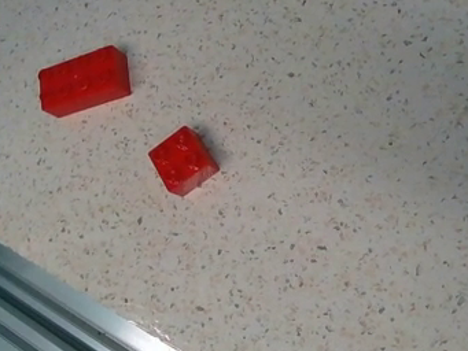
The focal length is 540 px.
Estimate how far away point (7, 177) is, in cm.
41.1
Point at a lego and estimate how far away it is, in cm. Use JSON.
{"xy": [183, 161], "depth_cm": 33.6}
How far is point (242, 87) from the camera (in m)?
0.35
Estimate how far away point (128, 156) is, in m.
0.37
